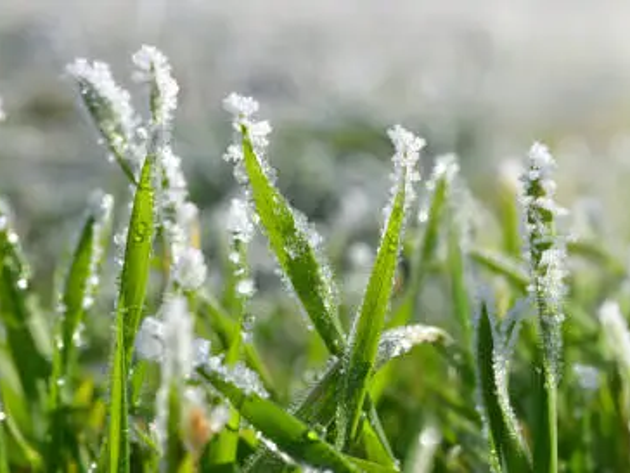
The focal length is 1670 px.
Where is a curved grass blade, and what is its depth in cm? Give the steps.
Position in the image: (379, 286)
Edge pixels: (345, 439), (411, 134)
Span in pixels = sqrt((411 - 345)^2 + (439 - 134)^2) = 312 px
Real span ≈ 5.0 cm
Distance from the camera = focal length * real span / span in pixels = 1670 * 5.0 / 312 = 26.8 cm
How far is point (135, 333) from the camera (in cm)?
27.4
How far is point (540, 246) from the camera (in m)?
0.270
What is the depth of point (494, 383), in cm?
28.0
